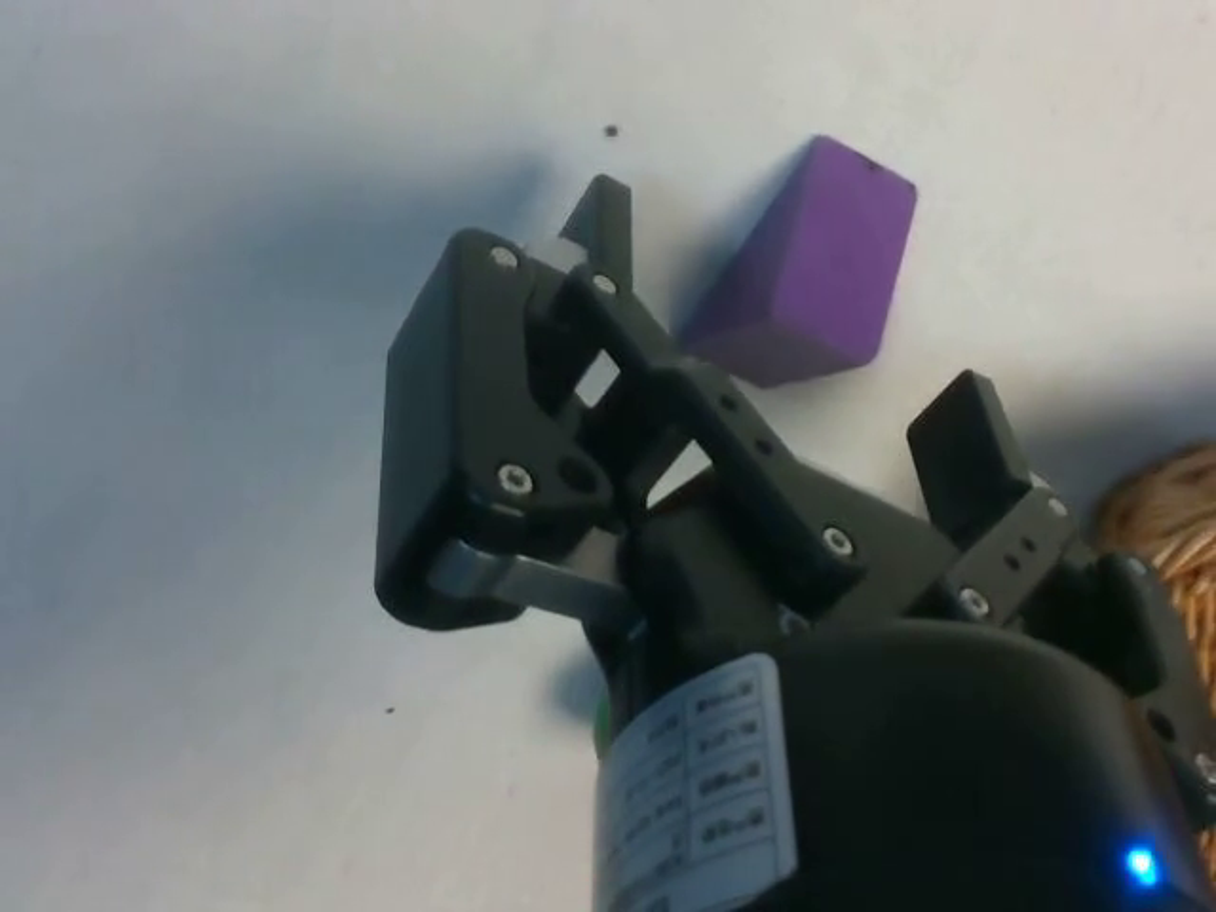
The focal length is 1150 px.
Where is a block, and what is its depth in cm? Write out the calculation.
Position in the image: (806, 266)
Endpoints: (750, 382), (891, 172)
Apparent span = sqrt((891 - 750)^2 + (382 - 172)^2) = 253 px
True span ≈ 5.5 cm
Distance from the camera = focal length * true span / apparent span = 1150 * 5.5 / 253 = 25.0 cm
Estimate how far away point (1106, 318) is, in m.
0.277
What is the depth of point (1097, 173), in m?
0.252
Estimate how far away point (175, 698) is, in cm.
31.2
